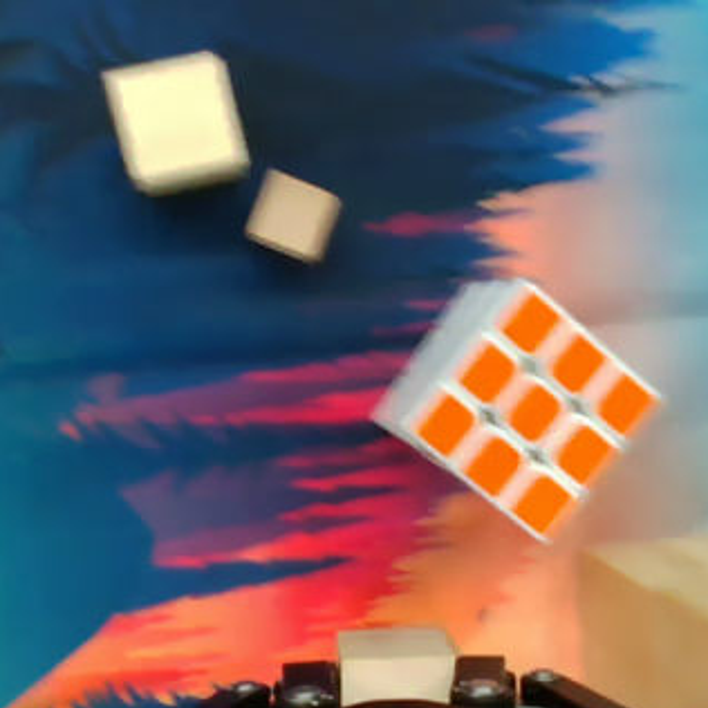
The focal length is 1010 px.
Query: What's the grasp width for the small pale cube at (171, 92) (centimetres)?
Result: 3.4 centimetres
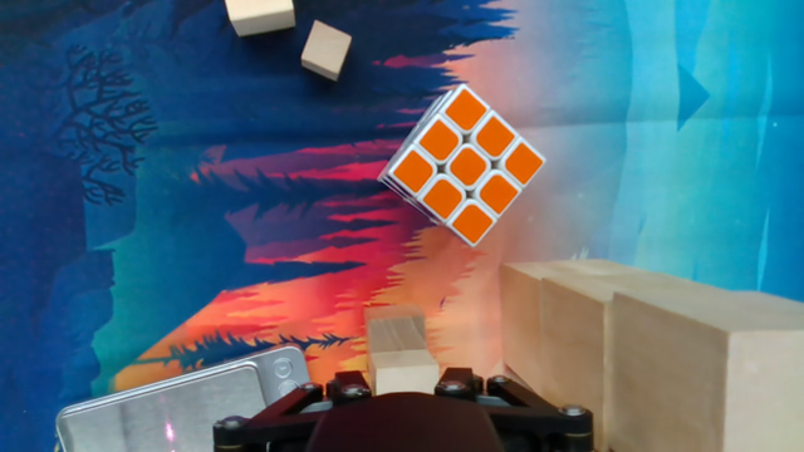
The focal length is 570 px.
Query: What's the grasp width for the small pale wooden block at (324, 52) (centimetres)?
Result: 2.0 centimetres
